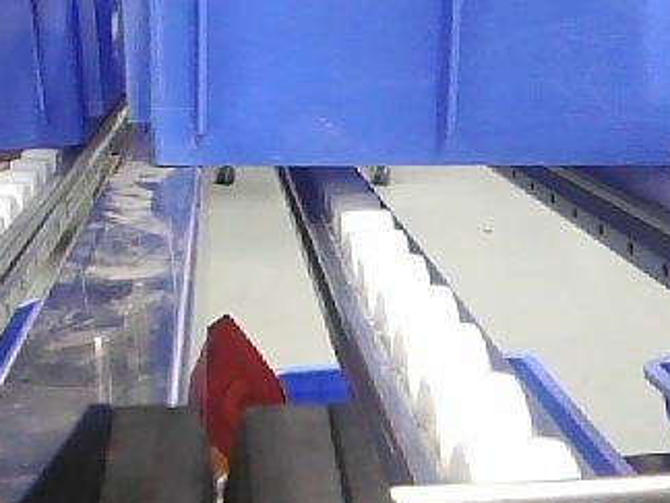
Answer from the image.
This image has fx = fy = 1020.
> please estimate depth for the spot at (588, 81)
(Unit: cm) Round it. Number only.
44
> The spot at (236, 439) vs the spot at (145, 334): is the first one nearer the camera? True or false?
True
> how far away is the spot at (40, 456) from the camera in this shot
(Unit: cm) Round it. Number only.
23
